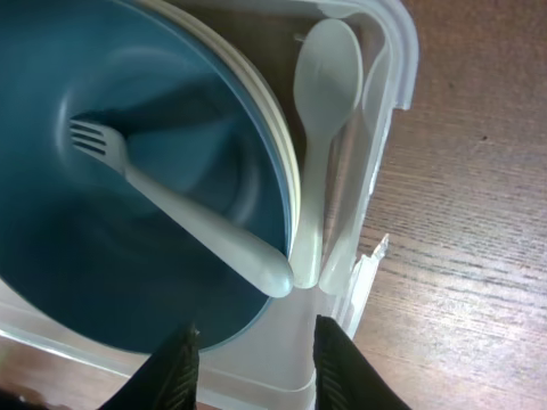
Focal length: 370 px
**how far forward along the gripper's axis is the bowl at <40, 63> relative to the finger tips**
11.1 cm

**how far forward along the gripper's axis is the white plastic fork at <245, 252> relative to the finger tips**
5.1 cm

**how far forward along the gripper's axis is the container at <255, 374> relative to the finger tips**
7.2 cm

**how far forward along the gripper's axis is the white plastic spoon at <326, 87> relative to the finger tips**
11.9 cm

**Give the up/down error between the gripper's forward axis and the white plastic spoon at <326, 87>, measured in the wrist camera view.**
up 4.8 cm

